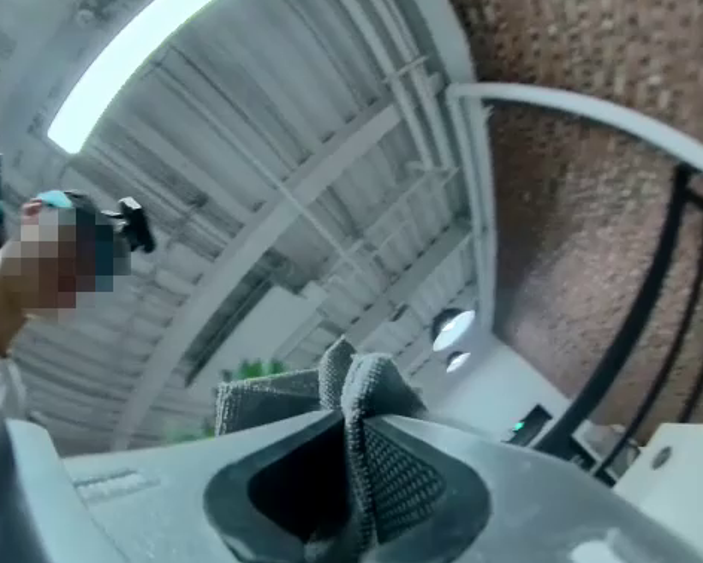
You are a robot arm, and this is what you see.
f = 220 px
Q: At what distance from the camera does pixel (373, 227) appear (meters)? Answer in a sentence.
A: It's roughly 2.0 m from the lens.
Q: which one closer to camera, pixel (536, 309) or pixel (434, 157)? Answer in a sentence.
A: Pixel (434, 157) is closer.
Q: Seen from the camera, which is farther off, pixel (373, 137) or pixel (239, 315)? Answer in a sentence.
A: Pixel (239, 315) is deeper.
Q: Looking at this photo, what's the depth of pixel (245, 180) (meters)? Answer in a sentence.
A: I'd say 1.5 m.
Q: Let me know the depth of pixel (428, 253). I need it in meters. Answer in a sentence.
A: It's 2.9 m away.
Q: I want to know how far pixel (434, 157) is from pixel (373, 137). I need it in meters. Tell me briefly.
A: About 0.7 m, straight-line.
